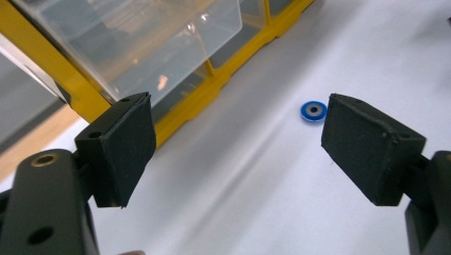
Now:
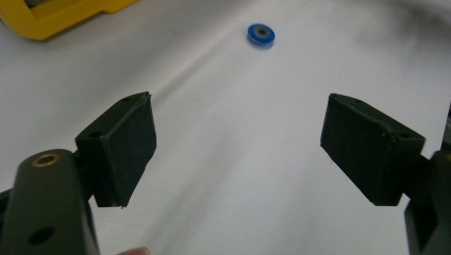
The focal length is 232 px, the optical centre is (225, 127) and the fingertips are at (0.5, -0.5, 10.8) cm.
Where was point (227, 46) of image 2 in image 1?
[283, 129]
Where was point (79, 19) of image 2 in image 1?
[172, 132]
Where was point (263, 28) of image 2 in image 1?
[314, 106]
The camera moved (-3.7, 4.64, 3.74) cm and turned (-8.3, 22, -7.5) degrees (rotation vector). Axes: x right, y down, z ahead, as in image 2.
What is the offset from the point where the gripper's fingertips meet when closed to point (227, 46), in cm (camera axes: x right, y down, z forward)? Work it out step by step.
Same point in image 1: (283, 129)
Lens distortion: small
Without the rotation = (283, 129) rotated by (8.3, -22, 7.5) degrees = (194, 97)
Shift in y = 97 - 46 = 51 px
Pixels from centre = 97 - 127 = -30 px
Depth = (focal length * move down - pixels from centre * move ahead) / shift = (232 * 4.64 - (-30) * 3.74) / 51 = (1076.48 - (-112.2)) / 51 = 1188.68 / 51 = 23.3 cm
Right of the camera = (x - centre x) * depth / focal length = (227 - 225) * 23.3 / 232 = 0.2 cm
Down from the camera = (y - centre y) * depth / focal length = (46 - 127) * 23.3 / 232 = -8.1 cm
From the fingertips = (right, down, depth) - fingertips = (0.2, -8.1, 23.3) - (0.5, -0.5, 10.8) = (-0.3, -7.6, 12.5) cm
Between the fingers? no
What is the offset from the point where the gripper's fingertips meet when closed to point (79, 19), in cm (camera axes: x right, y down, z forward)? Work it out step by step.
Same point in image 1: (172, 132)
Lens distortion: small
Without the rotation = (172, 132) rotated by (8.3, -22, 7.5) degrees = (64, 81)
Shift in y = 81 - 19 = 62 px
Pixels from centre = 81 - 127 = -46 px
Depth = (focal length * move down - pixels from centre * move ahead) / shift = (232 * 4.64 - (-46) * 3.74) / 62 = (1076.48 - (-172.04)) / 62 = 1248.52 / 62 = 20.1 cm
Right of the camera ~ -12.8 cm
Down from the camera ~ -9.6 cm
From the fingertips = (right, down, depth) - fingertips = (-12.8, -9.6, 20.1) - (0.5, -0.5, 10.8) = (-13.3, -9.1, 9.3) cm
Between the fingers? no
